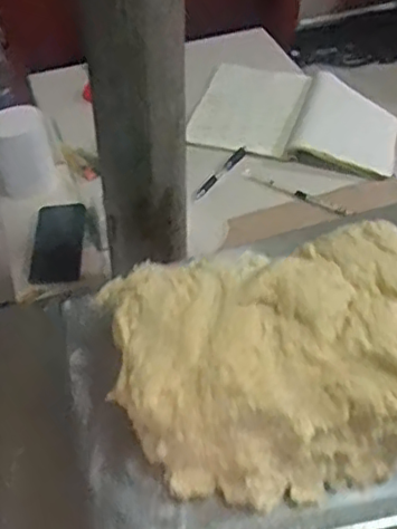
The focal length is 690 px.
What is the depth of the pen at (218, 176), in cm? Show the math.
Edges: (193, 200), (245, 148)
Actual span across the view ≈ 12.2 cm
Span in the image = √((245 - 193)² + (200 - 148)²) = 74 px
Depth = focal length · actual span / span in the image = 690 · 12.2 / 74 = 113.8 cm
